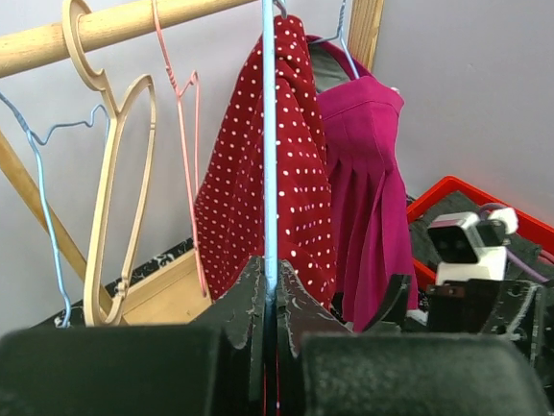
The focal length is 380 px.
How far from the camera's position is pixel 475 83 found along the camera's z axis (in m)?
0.765

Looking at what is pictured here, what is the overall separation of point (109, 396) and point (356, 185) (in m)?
0.573

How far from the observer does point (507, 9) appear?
2.182 ft

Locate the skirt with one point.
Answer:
(297, 176)

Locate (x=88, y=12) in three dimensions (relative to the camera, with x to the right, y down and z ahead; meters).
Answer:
(-0.166, -0.173, 0.332)

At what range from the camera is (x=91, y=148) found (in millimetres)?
629

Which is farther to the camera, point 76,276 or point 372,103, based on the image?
point 76,276

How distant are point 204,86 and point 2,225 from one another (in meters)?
0.413

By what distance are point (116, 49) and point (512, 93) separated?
2.346 feet

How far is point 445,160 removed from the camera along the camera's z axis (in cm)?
90.7

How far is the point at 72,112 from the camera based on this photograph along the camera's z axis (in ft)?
1.900

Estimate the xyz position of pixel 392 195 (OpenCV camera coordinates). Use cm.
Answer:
(15.2, -1.6, 49.4)

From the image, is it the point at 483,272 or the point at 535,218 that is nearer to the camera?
the point at 483,272

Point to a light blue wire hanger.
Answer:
(269,128)

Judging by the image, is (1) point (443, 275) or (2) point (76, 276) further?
(2) point (76, 276)

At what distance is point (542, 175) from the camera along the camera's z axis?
74.4 cm

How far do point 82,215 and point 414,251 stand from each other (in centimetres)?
66.3

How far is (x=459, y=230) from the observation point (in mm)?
327

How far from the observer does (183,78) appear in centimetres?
66.8
